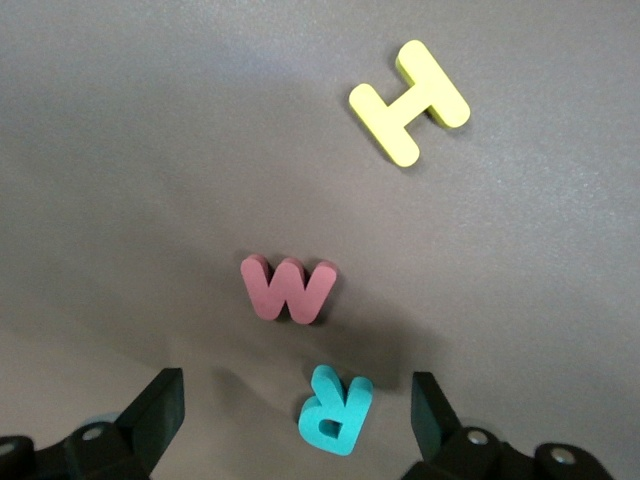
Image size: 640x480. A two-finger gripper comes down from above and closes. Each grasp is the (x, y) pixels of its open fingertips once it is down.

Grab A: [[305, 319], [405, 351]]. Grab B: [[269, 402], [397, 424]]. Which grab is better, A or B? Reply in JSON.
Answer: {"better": "B", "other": "misses"}

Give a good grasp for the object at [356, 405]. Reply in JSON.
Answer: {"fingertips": [[279, 389], [386, 425]]}

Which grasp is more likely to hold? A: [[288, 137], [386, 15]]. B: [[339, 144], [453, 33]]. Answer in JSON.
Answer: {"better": "B", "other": "slips"}

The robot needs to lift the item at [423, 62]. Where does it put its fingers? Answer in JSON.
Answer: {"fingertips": [[347, 156], [471, 54]]}

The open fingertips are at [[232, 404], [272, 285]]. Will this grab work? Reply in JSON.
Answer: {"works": false, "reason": "finger_hits_object"}

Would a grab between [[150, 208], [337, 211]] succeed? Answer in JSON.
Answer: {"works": false, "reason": "misses"}

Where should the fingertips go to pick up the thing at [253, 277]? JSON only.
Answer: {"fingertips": [[286, 341], [294, 228]]}

